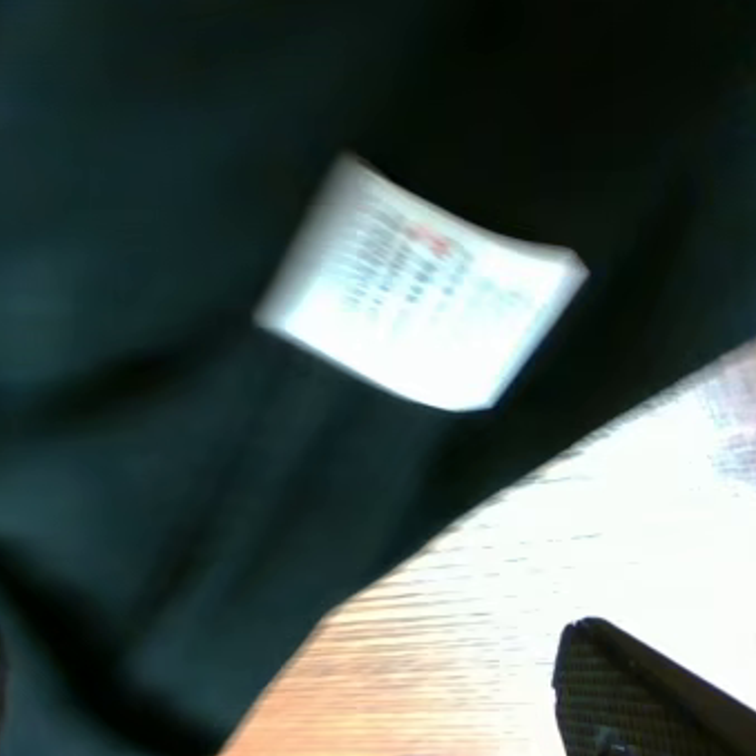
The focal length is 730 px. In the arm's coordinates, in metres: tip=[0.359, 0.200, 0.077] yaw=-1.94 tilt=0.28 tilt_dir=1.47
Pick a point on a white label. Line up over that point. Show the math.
White label: pixel (422, 299)
Spot straight below the gripper: (377, 377)
Gap right in the image ≈ 0.009 m
Gap up in the image ≈ 0.019 m
Image right, in the arm's axes = (cos(yaw), sin(yaw)) = (cos(-1.94), sin(-1.94)) = (-0.361, -0.933)
Image up, in the arm's axes = (-sin(yaw), cos(yaw)) = (0.933, -0.361)
Move = gap right × image right + gap up × image up = 0.009 × (-0.361, -0.933) + 0.019 × (0.933, -0.361) = (0.014, -0.015) m
Goal = tip + move = (0.359, 0.200) + (0.014, -0.015) = (0.373, 0.185) m
Distance to move = √(0.014² + (-0.015)²) = 0.021 m
Lined up before moving (within 0.02 m)? 0.021 ≥ 0.02, so no
